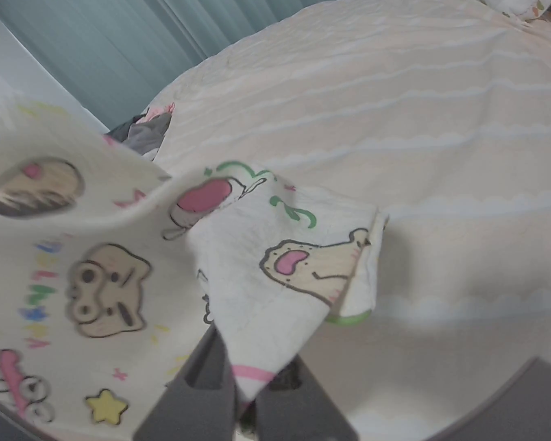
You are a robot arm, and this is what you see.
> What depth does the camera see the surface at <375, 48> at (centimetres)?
About 29.5 cm
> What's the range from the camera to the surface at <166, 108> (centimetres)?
About 65.2 cm
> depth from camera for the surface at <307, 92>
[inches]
About 12.2 in
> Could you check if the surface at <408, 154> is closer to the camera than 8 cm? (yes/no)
No
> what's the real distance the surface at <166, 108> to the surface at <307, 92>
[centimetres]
About 61.0 cm
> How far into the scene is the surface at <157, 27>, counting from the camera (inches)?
About 38.4 in
